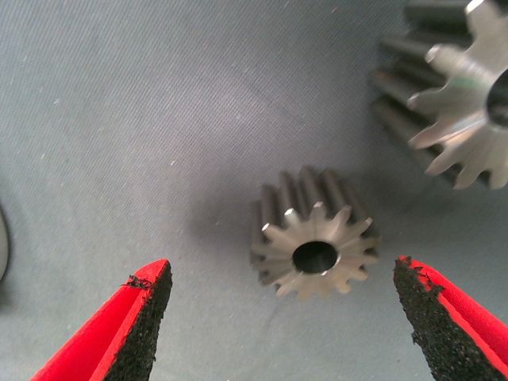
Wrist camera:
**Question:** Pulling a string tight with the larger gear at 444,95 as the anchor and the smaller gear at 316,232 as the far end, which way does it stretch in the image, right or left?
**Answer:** left

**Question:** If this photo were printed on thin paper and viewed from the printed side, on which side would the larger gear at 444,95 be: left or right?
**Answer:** right

